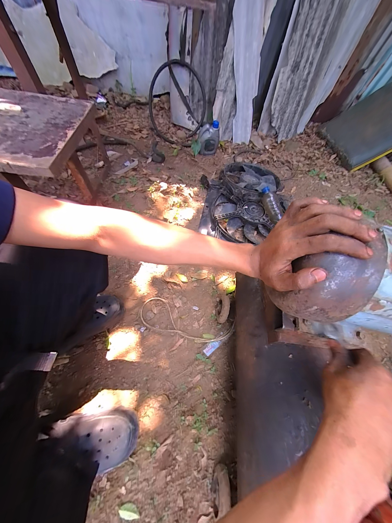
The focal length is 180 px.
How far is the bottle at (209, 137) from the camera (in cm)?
112.7
